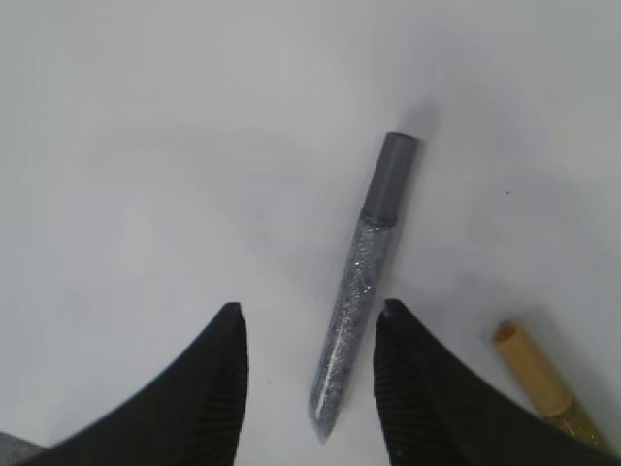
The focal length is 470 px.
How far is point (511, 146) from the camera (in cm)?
15.6
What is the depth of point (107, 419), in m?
0.071
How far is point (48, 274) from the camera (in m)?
0.221
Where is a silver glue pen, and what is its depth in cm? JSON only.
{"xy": [375, 225], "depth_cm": 16.2}
